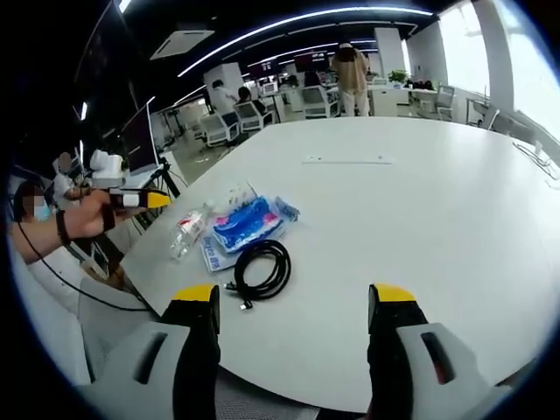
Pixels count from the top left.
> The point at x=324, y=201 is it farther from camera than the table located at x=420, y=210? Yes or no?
yes
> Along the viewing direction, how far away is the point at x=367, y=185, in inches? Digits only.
16.4
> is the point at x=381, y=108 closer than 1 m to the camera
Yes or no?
no
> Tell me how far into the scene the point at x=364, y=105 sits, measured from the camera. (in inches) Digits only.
87.3
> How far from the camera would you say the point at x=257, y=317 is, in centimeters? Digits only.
22.9
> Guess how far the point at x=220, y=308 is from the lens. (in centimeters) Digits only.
24.9
